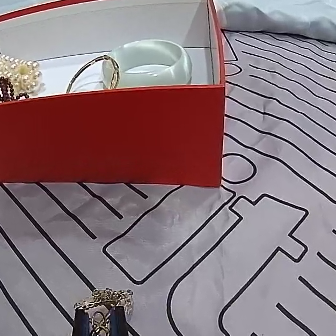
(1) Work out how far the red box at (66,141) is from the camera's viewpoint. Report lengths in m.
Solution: 0.173 metres
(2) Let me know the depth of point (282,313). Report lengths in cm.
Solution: 13.8 centimetres
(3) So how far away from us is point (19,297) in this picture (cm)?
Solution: 15.0 centimetres
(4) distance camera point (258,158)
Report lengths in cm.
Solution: 20.5 centimetres
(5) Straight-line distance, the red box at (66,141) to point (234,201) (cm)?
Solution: 9.7 centimetres
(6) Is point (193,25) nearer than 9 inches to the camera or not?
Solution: Nope
